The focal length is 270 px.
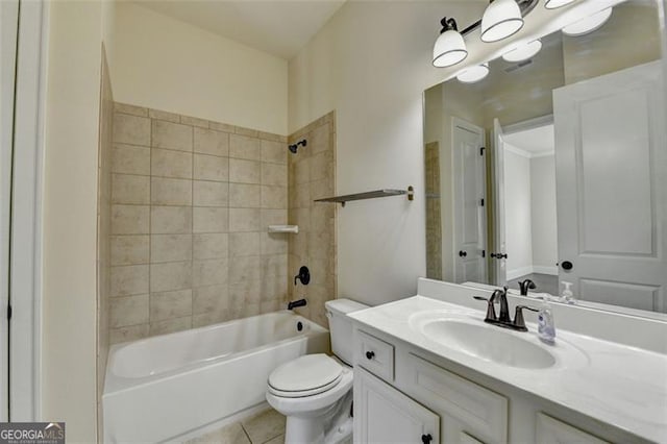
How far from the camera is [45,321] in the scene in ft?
3.23

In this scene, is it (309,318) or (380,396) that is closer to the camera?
(380,396)

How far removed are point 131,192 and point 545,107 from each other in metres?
2.46

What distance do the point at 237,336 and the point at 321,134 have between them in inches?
71.9

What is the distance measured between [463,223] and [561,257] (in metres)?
0.40

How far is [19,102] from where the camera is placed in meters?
0.91

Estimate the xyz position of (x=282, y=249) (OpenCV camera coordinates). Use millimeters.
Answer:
(-496, 271, 2623)

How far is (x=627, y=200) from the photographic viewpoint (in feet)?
2.76

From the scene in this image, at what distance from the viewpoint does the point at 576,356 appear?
74cm

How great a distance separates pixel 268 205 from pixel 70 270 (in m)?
1.60

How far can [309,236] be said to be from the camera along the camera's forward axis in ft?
7.70

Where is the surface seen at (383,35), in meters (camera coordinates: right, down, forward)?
(0.30, -1.14, 1.64)

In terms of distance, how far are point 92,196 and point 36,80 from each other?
1.38 feet

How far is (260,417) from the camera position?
1.72 metres

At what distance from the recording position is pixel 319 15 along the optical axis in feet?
6.67

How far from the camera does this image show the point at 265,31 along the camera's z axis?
2.23 metres

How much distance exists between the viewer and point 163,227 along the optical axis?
6.72ft

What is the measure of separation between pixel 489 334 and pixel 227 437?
157 cm

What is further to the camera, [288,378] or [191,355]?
[191,355]

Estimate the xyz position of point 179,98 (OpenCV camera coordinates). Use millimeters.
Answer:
(-1227, -986, 2133)

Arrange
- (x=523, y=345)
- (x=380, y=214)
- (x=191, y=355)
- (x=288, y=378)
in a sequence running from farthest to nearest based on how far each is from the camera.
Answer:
(x=191, y=355) > (x=380, y=214) > (x=288, y=378) > (x=523, y=345)

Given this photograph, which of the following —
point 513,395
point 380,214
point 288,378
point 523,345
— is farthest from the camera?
point 380,214

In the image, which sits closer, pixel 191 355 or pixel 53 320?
pixel 53 320
